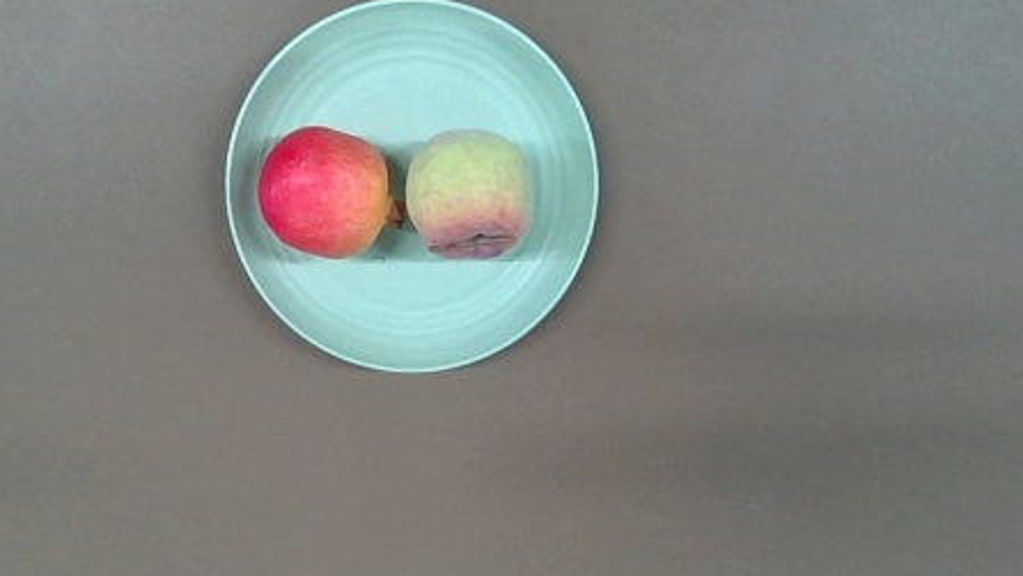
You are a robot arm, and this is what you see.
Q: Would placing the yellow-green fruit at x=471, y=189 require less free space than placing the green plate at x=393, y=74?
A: Yes
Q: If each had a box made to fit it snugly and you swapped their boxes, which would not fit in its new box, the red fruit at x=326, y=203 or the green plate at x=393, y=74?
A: The green plate
